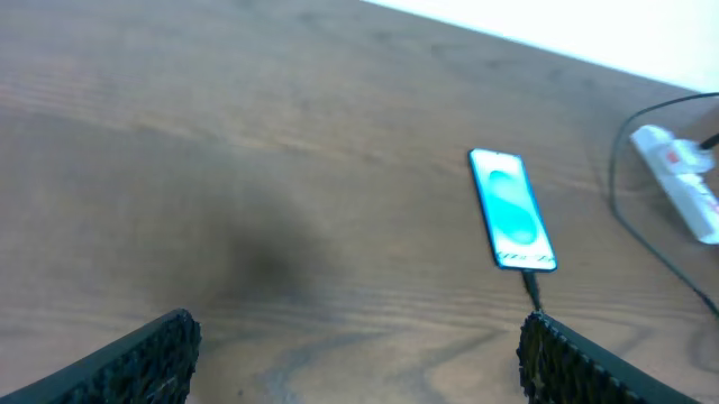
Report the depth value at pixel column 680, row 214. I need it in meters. ~0.528 meters
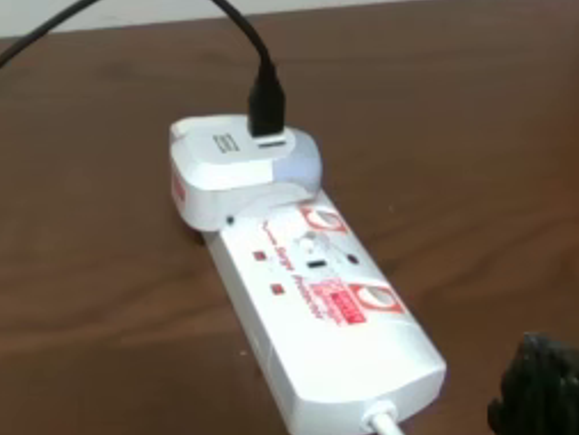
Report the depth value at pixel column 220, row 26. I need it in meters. ~0.612 meters
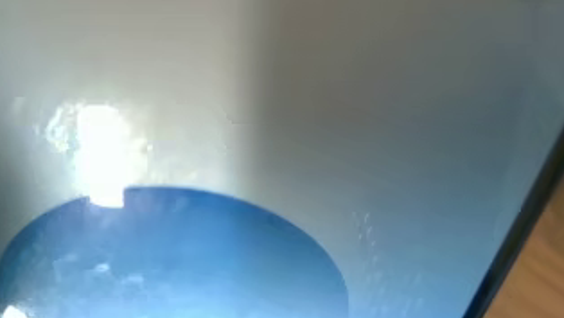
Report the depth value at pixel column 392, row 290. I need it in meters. ~0.071 meters
